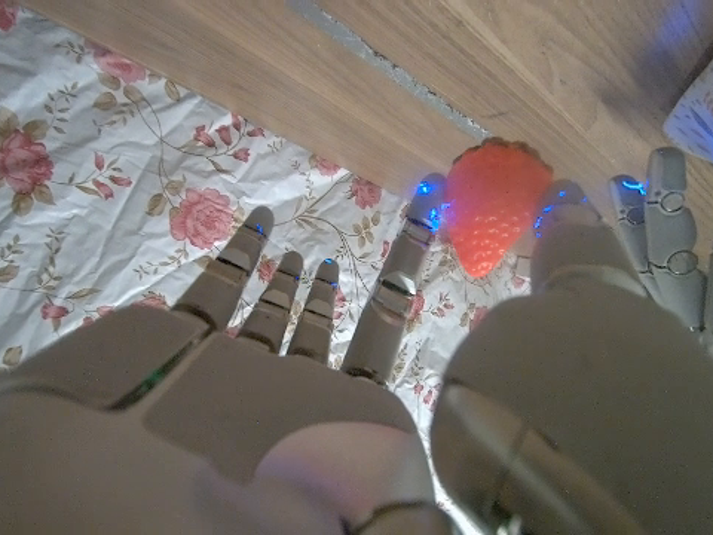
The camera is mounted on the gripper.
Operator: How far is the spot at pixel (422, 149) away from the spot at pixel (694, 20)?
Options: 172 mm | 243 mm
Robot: 243 mm
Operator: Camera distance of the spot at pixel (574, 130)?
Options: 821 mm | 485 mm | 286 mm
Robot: 286 mm
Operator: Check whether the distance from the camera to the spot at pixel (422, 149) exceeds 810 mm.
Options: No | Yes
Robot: No
